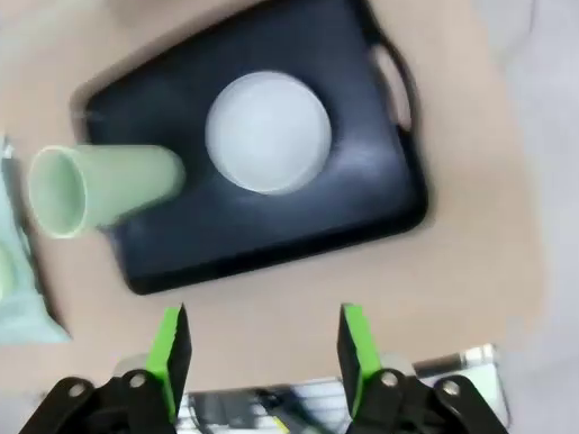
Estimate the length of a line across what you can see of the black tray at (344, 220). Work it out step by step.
Real span ≈ 28.1 cm
Edge pixels: (223, 20), (286, 262)
Span in the image = √((286 − 223)² + (262 − 20)²) = 250 px
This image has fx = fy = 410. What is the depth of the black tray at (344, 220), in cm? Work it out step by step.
Depth = focal length × real span / span in the image = 410 × 28.1 / 250 = 46.1 cm
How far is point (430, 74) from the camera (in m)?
0.36
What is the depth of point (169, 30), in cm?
45.6
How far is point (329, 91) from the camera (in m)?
0.40
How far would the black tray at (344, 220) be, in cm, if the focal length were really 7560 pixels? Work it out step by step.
Depth = focal length × real span / span in the image = 7560 × 28.1 / 250 = 849.7 cm
